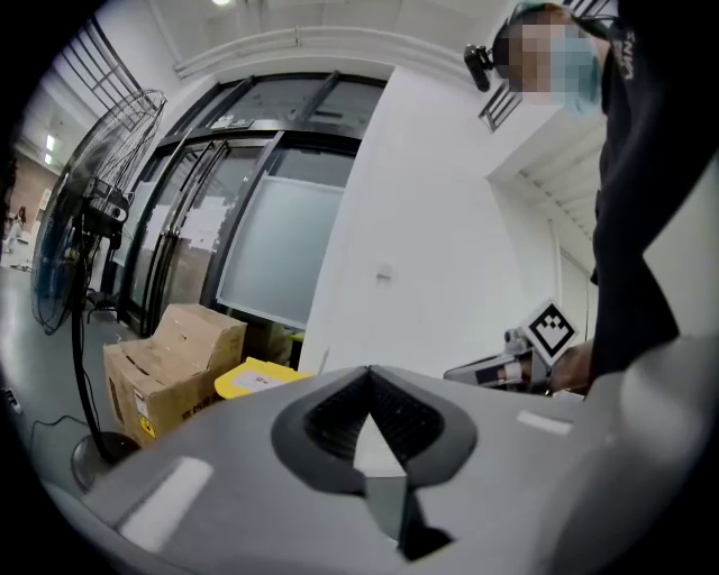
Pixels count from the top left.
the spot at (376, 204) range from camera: 1.03 m
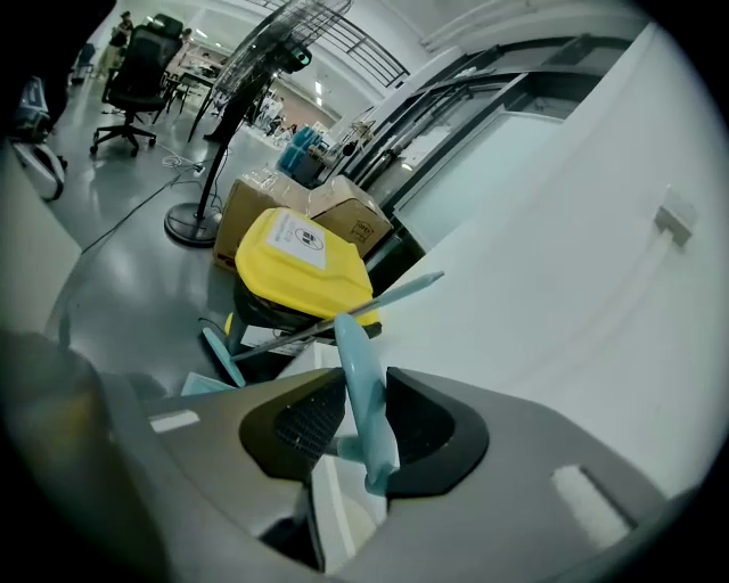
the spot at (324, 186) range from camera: 0.96 m
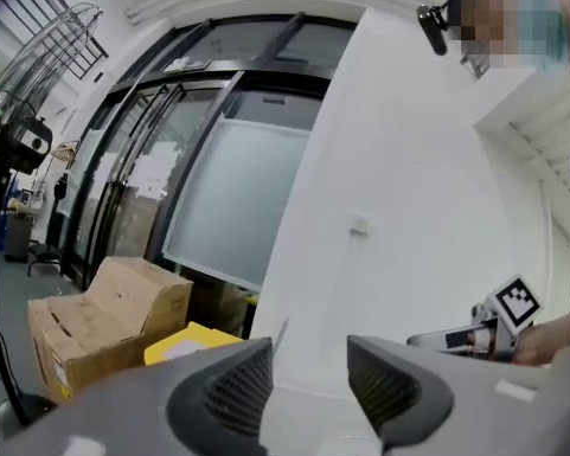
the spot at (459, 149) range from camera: 0.89 m
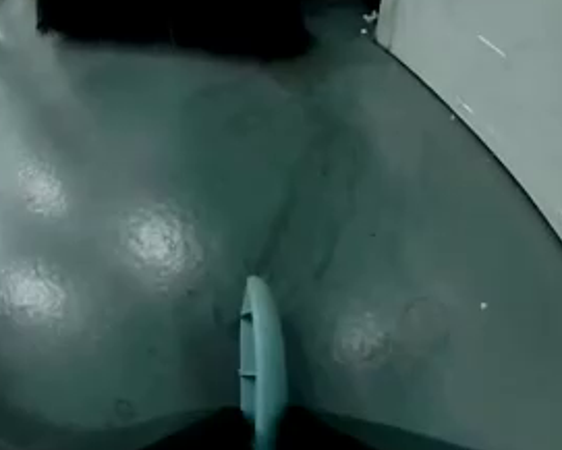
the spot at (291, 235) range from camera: 0.14 m
